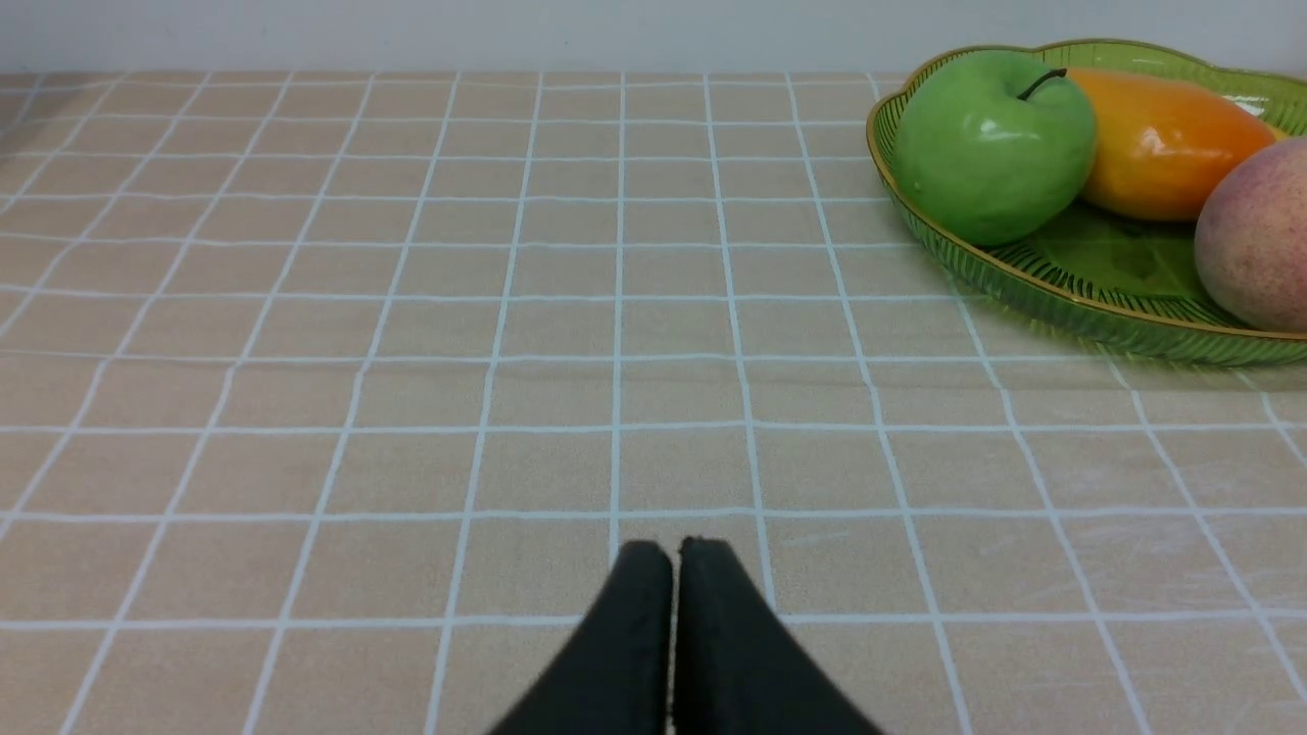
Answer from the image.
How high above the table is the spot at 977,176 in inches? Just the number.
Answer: 1.8
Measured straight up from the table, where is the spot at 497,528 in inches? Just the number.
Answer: 0.0
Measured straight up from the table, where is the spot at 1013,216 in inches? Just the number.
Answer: 1.1
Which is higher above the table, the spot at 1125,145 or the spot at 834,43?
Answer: spot at 1125,145
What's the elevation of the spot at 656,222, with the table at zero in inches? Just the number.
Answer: 0.0
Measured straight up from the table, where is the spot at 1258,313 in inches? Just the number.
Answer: 0.8
